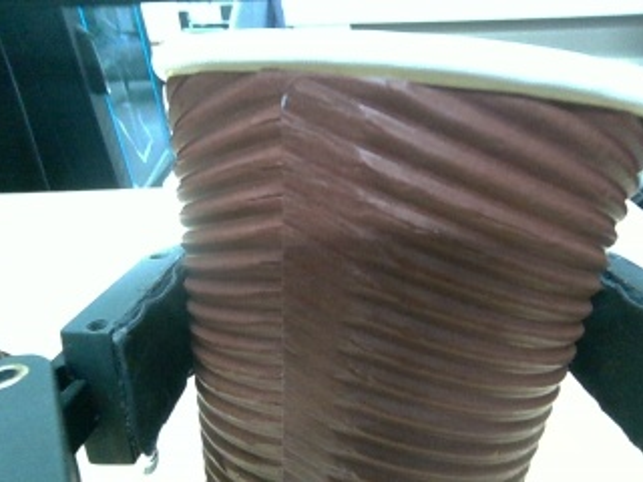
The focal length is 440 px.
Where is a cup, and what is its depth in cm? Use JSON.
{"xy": [398, 292], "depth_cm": 6.0}
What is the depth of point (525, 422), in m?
0.07
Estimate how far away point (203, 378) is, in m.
0.08
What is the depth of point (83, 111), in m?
1.28
